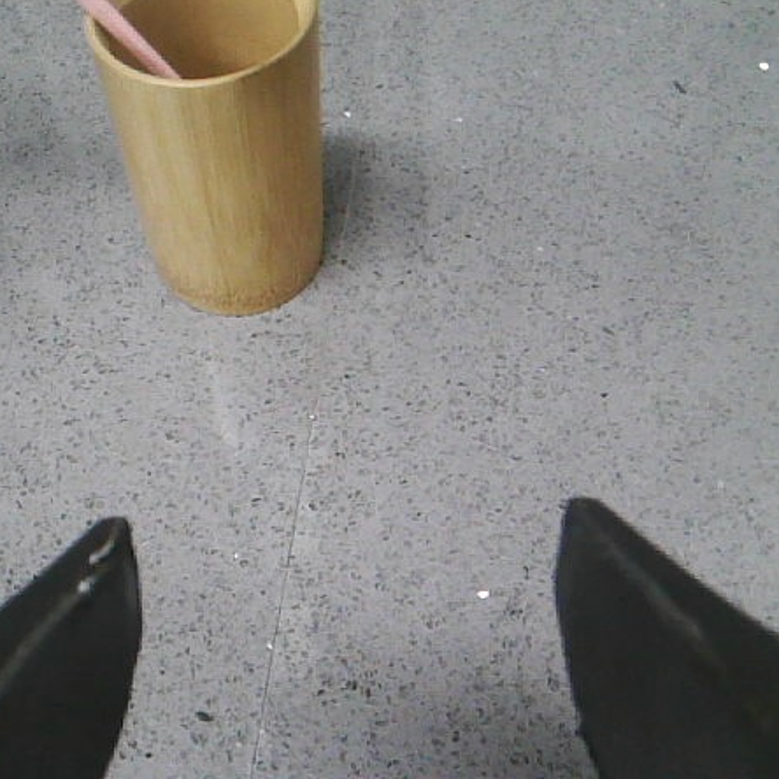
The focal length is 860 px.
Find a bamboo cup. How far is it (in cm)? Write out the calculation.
Pixel: (220, 142)
Endpoints: (117, 128), (319, 123)
Size in pixels = √((319 − 117)² + (128 − 123)²) = 202 px
Physical size ≈ 7.4 cm
Depth = focal length × physical size ÷ size in pixels = 860 × 7.4 ÷ 202 = 31.5 cm
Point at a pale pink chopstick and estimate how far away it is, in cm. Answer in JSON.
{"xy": [139, 50], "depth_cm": 30.5}
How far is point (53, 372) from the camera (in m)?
0.365
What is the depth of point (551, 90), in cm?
46.9
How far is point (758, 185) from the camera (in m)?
0.430
